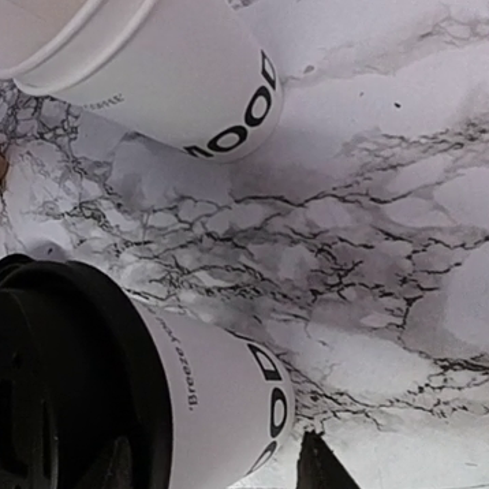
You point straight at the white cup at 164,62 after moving 1.6 centimetres left and 6.9 centimetres up.
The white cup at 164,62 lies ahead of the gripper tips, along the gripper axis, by 10.5 centimetres.
